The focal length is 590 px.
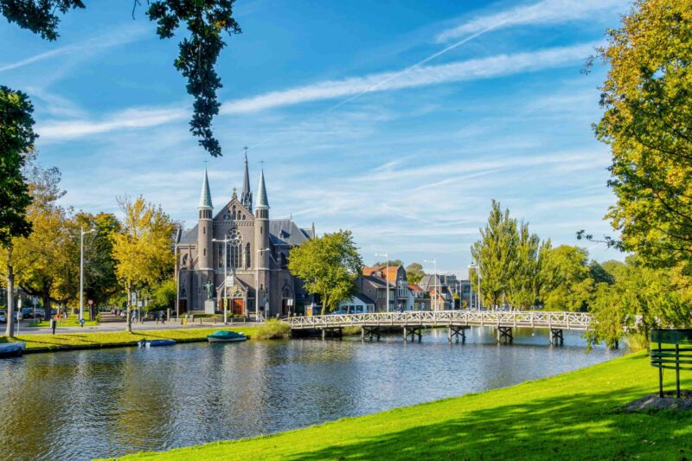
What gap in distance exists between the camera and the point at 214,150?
816cm

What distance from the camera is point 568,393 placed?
17219mm

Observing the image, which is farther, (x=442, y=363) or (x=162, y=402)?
(x=442, y=363)

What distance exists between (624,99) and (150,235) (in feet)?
167

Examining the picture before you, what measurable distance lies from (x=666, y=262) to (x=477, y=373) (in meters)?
23.0

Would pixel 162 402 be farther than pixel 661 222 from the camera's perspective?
Yes

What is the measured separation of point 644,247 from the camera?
619 inches

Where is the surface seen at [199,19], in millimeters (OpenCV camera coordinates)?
(-2098, -3020, 8477)

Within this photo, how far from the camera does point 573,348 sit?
173 feet

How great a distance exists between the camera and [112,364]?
1587 inches

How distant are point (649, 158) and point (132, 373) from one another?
105 ft

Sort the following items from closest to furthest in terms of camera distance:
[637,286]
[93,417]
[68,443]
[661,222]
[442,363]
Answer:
[661,222] < [68,443] < [93,417] < [637,286] < [442,363]

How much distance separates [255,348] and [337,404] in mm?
27975

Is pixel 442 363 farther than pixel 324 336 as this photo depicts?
No

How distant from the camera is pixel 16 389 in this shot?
29.9m

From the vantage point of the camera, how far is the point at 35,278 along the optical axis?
64.6 metres

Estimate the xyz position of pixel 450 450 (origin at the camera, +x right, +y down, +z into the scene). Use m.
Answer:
(2.02, 4.26, 11.48)

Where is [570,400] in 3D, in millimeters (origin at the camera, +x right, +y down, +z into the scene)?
(5927, 4499, 15641)

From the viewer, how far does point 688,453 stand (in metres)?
8.76

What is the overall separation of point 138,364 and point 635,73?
114 ft

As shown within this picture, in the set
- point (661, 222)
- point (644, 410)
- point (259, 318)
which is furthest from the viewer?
point (259, 318)

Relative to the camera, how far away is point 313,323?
7044 cm

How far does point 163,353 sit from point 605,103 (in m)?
40.6
